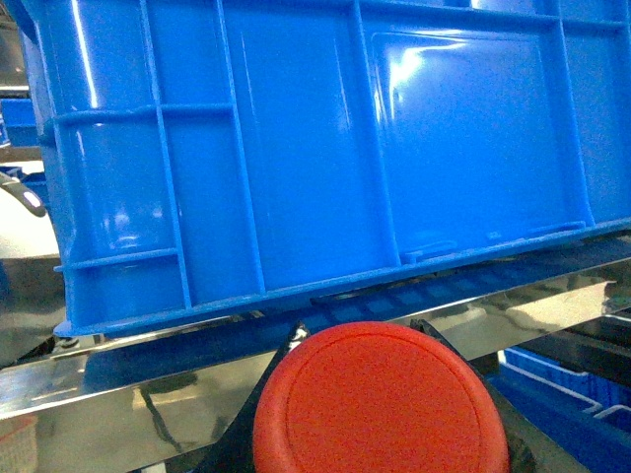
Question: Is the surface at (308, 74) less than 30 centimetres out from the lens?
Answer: Yes.

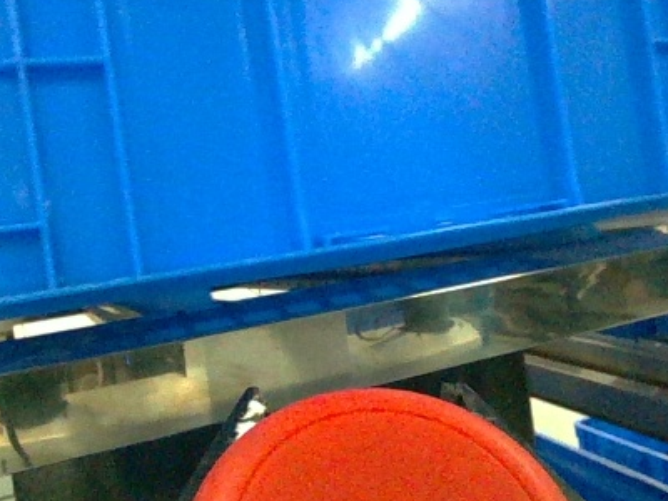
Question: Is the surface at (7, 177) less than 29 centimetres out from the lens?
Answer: Yes.

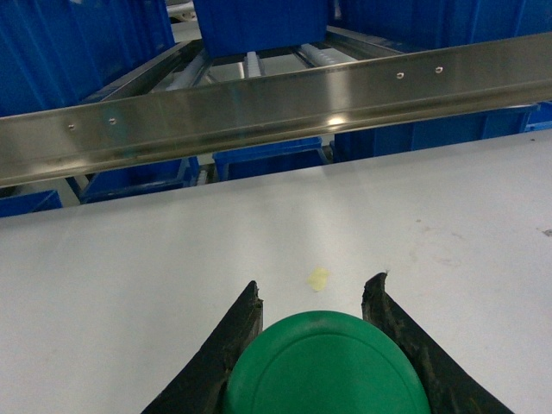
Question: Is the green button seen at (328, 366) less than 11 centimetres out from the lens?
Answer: Yes.

